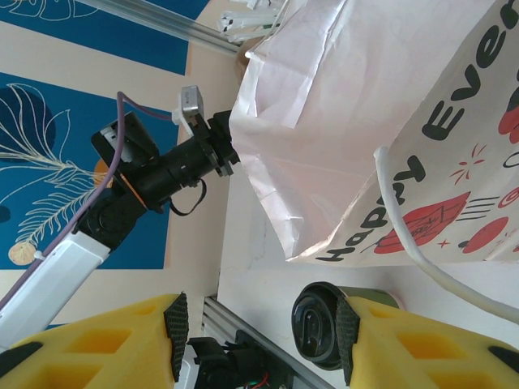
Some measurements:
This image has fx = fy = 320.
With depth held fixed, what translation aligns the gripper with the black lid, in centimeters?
5.6 cm right; 18.8 cm down
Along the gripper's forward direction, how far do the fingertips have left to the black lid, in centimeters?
17.5 cm
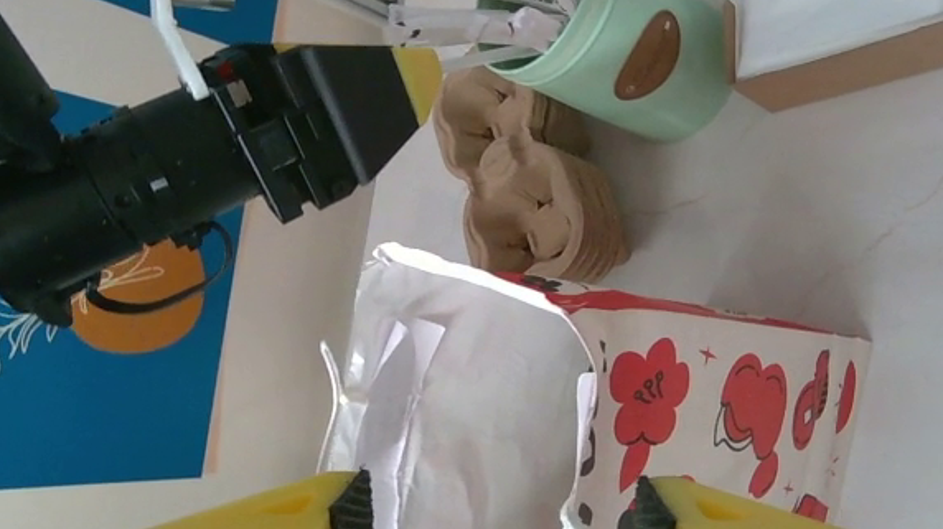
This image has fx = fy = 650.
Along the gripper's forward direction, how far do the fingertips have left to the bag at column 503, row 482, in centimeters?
19.5 cm
